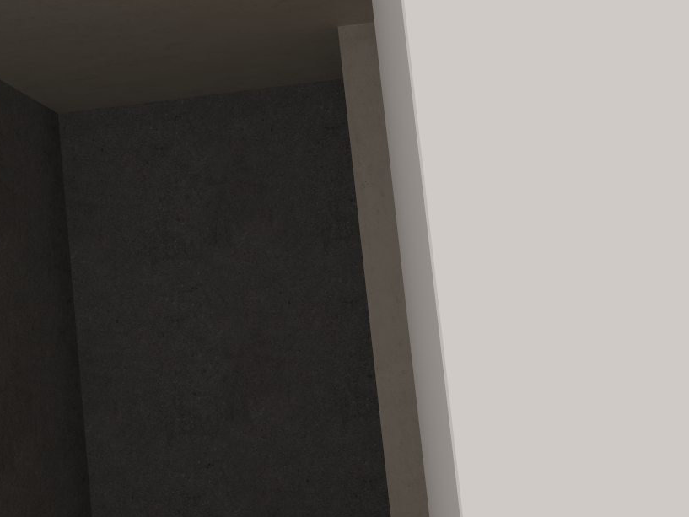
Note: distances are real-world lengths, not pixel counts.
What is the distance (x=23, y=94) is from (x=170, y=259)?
117 centimetres

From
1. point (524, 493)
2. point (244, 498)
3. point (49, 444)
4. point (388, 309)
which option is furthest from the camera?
point (244, 498)

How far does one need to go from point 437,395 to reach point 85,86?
151 inches

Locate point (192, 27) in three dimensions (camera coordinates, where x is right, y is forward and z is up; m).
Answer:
(-0.67, 3.32, 1.03)

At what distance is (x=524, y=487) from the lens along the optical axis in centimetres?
43

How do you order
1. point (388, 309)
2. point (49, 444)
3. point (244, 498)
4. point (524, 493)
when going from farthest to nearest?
point (244, 498)
point (49, 444)
point (388, 309)
point (524, 493)

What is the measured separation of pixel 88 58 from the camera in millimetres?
3557

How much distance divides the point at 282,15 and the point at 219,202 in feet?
4.33

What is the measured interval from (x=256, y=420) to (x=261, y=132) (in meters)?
1.64

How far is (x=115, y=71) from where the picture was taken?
12.4 feet

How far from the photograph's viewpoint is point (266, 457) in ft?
13.7

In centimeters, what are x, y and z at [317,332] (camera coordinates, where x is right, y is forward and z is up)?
(-15, 422, -42)

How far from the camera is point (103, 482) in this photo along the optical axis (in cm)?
423

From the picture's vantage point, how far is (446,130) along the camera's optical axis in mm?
442

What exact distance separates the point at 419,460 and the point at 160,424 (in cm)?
164

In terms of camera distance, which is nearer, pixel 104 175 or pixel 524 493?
pixel 524 493

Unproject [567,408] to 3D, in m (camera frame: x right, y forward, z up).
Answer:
(0.13, 0.43, -0.09)

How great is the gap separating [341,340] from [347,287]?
0.30 m

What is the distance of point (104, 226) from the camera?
14.2 ft

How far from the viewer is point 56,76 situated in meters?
3.75

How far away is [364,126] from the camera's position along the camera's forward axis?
3.47m

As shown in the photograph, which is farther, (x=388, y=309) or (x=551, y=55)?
(x=388, y=309)

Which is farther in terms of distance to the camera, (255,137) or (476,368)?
(255,137)
